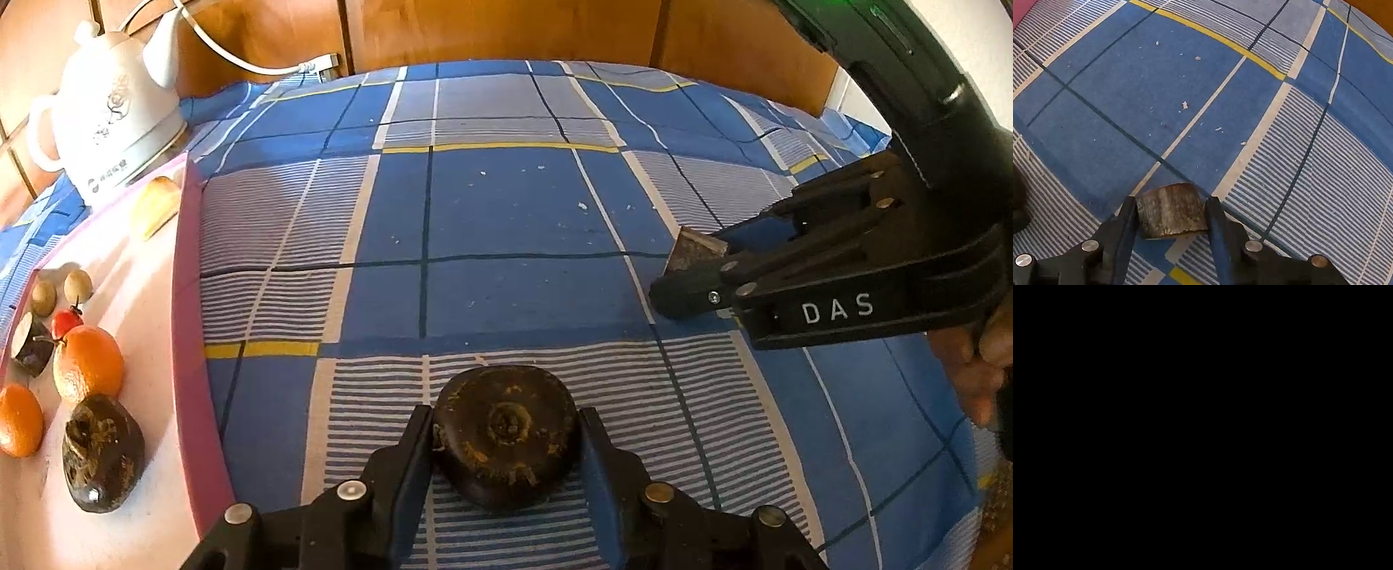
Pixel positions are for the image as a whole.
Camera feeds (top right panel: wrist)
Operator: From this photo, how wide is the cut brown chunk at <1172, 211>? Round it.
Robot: 3 cm
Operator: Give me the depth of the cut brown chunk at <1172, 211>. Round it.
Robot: 10 cm
